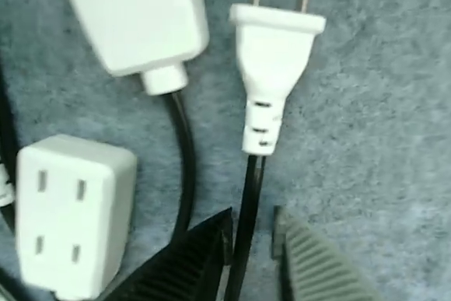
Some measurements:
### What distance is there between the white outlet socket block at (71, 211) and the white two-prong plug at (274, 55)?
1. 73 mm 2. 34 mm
1. 73 mm

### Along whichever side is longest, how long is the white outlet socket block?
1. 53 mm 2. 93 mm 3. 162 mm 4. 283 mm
1. 53 mm

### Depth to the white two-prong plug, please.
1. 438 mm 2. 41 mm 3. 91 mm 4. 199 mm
3. 91 mm

